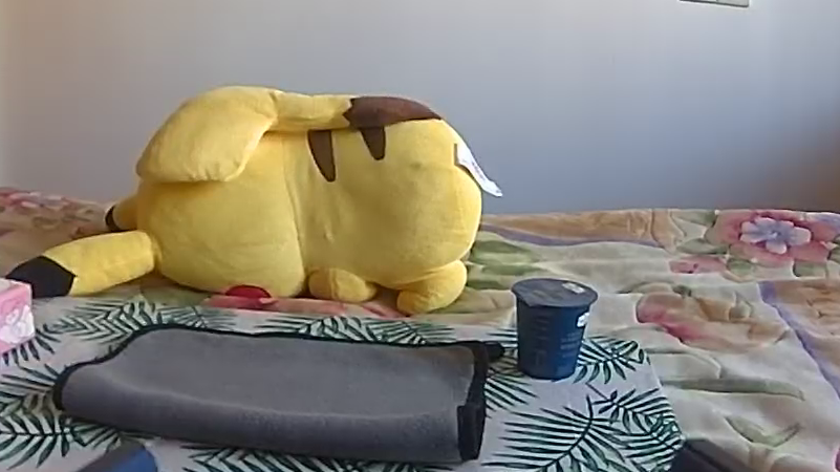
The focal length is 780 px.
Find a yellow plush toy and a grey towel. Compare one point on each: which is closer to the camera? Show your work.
Yellow plush toy: at (271, 190), depth ≈ 81.1 cm
Grey towel: at (277, 393), depth ≈ 54.7 cm
Comparison: 54.7 < 81.1
Closer: grey towel
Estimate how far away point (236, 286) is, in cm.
81.0
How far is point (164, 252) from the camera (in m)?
0.806
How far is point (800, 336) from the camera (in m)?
0.749
